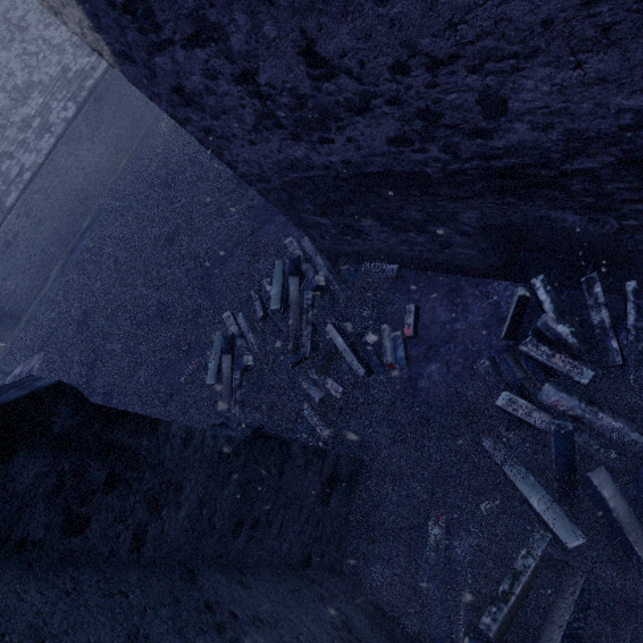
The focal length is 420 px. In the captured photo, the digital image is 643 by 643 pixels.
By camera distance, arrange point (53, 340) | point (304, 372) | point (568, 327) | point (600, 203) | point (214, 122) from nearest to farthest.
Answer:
point (600, 203), point (568, 327), point (214, 122), point (304, 372), point (53, 340)

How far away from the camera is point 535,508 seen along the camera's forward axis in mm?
4016

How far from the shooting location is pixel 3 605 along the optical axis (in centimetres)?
238

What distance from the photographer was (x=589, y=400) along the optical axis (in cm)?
416

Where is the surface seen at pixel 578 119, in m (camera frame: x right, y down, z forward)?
(1.73, -1.35, 2.75)

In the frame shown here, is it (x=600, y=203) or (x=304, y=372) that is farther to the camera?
(x=304, y=372)

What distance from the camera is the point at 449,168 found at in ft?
12.7

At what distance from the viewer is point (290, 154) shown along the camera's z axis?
4.98m

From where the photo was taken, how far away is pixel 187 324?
995cm

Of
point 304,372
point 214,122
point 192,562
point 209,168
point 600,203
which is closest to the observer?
point 600,203

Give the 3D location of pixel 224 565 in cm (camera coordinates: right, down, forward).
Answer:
(-87, 219, 390)

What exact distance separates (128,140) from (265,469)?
23341mm

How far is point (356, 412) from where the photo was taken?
19.4 feet

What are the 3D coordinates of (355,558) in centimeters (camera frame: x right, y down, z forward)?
(40, 278, 507)

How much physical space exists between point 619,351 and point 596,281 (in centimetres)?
87

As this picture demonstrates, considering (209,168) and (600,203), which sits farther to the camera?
(209,168)

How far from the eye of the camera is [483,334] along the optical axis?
5567 mm

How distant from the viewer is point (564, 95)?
2.63 metres

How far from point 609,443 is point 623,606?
1.31 metres

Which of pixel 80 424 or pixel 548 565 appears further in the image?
pixel 548 565

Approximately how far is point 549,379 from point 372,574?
304 centimetres

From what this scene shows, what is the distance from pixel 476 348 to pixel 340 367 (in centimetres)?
203

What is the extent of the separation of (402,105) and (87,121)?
75.7 ft
